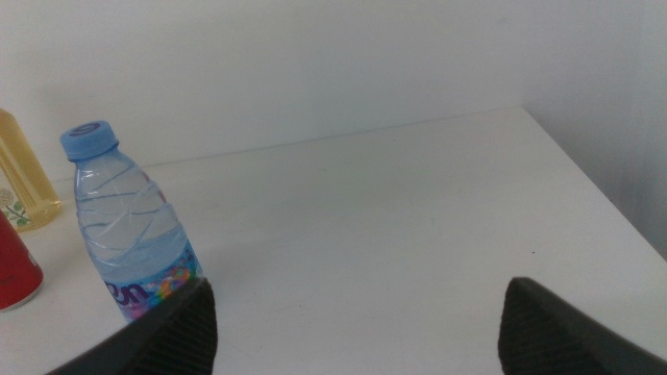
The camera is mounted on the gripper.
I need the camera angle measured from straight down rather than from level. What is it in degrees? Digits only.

61

